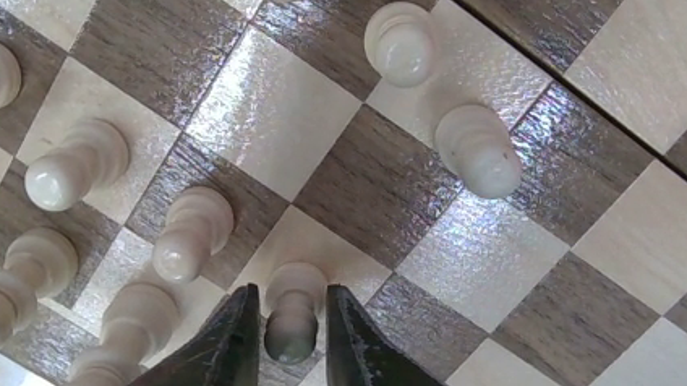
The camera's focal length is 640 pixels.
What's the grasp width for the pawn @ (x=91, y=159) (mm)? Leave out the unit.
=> 12
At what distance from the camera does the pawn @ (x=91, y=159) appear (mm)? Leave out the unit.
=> 137
